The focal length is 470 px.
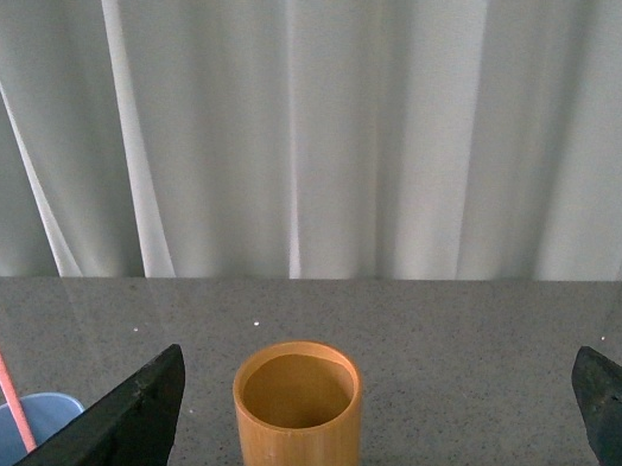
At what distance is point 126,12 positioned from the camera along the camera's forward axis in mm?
482

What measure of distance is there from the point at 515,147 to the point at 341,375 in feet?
1.231

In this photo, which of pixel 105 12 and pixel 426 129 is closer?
pixel 105 12

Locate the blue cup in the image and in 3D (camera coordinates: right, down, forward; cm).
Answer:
(5,438), at (-20.8, 14.0, 32.2)

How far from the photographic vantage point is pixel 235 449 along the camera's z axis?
40.4 centimetres

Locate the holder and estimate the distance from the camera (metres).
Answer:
[298, 435], 0.263 metres

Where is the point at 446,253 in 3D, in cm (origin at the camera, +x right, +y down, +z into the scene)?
(17.8, 2.7, 61.2)

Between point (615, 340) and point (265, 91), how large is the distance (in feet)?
1.609

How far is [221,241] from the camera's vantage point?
64.6cm

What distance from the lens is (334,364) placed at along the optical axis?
1.050 feet

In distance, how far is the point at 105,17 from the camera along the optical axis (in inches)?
19.04

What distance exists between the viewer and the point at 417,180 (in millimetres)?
576

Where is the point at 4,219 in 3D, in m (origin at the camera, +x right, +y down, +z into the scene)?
(-0.413, -0.017, 0.650)

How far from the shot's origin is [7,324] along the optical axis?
1.911 feet

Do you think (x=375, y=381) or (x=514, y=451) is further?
(x=375, y=381)

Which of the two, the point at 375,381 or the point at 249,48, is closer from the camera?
the point at 375,381

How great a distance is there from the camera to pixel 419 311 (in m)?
0.570

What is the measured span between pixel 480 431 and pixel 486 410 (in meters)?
0.026

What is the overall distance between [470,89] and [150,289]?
465 mm
